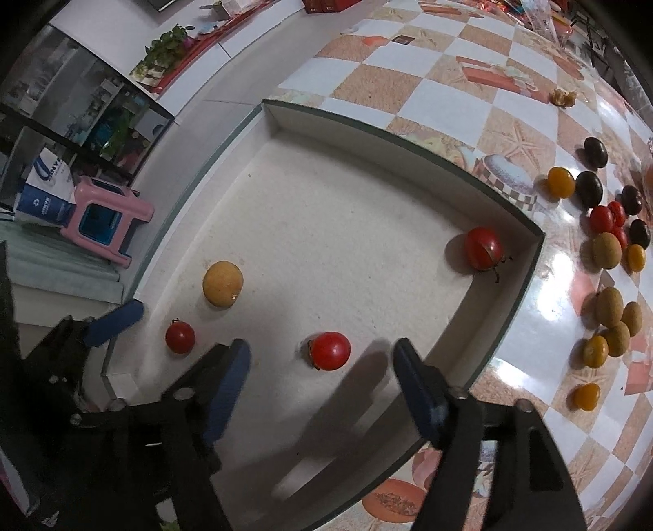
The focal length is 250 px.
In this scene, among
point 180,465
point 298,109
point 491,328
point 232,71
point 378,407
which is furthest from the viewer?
point 232,71

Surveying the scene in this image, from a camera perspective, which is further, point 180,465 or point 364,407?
point 364,407

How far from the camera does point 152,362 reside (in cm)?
18.3

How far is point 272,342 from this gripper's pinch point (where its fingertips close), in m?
0.038

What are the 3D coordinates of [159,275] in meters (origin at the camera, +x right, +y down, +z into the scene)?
(-0.135, -0.003, 0.179)

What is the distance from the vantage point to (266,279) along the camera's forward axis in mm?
161

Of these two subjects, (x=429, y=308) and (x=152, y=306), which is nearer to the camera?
(x=429, y=308)

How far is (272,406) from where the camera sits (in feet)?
0.469

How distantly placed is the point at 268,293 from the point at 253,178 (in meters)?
0.094

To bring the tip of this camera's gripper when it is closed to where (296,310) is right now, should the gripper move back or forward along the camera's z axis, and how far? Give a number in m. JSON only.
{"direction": "forward", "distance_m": 0.022}

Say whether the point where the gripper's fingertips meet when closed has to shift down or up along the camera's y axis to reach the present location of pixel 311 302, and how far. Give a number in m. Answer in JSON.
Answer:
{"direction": "up", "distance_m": 0.022}

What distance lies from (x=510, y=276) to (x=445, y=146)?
10.1 centimetres

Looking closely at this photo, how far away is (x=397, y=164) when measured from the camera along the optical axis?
0.455ft

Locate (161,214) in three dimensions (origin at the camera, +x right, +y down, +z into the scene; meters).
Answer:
(-0.801, -0.324, 1.052)

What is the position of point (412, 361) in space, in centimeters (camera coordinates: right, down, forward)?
(3.7, 3.3, 9.2)

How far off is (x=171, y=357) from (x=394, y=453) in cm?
18.0

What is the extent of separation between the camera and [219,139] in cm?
102.8

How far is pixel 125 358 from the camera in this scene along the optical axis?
0.597ft

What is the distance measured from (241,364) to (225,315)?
0.067m

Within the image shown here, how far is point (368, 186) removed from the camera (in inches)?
6.03

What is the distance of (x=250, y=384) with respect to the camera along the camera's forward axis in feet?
0.490

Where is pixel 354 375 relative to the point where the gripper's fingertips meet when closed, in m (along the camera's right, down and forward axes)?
(0.018, 0.018, 0.005)

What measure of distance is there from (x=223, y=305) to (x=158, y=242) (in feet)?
0.259

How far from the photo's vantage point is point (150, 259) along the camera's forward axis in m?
0.163

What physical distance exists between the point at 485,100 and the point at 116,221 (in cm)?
148.1

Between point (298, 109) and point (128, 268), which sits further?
point (128, 268)

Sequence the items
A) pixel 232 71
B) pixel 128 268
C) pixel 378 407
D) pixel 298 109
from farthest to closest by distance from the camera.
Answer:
pixel 232 71, pixel 128 268, pixel 298 109, pixel 378 407
